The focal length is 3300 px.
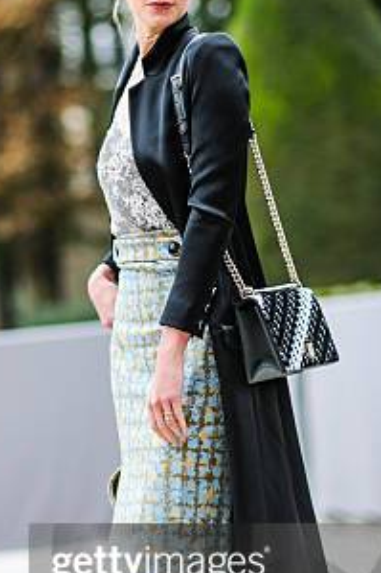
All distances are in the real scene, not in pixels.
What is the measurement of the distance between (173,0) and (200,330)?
76 centimetres

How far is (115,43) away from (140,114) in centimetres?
4495

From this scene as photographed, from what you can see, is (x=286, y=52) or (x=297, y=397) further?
(x=286, y=52)

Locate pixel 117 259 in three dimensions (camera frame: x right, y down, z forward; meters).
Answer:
(-0.16, -0.06, 7.25)

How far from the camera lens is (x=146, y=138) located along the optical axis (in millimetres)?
7031

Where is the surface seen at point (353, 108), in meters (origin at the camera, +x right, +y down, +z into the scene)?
(1.23, -1.34, 25.00)

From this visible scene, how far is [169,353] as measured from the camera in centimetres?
676

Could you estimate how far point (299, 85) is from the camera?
24951 millimetres

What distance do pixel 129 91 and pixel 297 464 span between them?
2.95 ft

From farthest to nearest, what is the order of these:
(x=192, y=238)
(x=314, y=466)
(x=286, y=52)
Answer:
(x=286, y=52) → (x=314, y=466) → (x=192, y=238)

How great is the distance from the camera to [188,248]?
6756 mm

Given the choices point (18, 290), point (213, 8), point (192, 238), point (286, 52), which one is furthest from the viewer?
point (18, 290)

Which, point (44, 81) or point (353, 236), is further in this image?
point (44, 81)

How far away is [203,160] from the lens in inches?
267

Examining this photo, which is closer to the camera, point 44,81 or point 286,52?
point 286,52

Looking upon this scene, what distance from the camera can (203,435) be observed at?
22.8ft

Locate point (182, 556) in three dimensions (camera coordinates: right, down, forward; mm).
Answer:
(-16, 564, 6893)

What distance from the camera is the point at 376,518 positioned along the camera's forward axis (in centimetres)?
1562

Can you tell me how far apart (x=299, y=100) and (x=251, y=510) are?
18244mm

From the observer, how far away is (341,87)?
82.1ft

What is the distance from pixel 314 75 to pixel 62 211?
83.2 feet

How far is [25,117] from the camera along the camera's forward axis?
4975cm

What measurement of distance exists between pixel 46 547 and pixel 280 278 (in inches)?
510
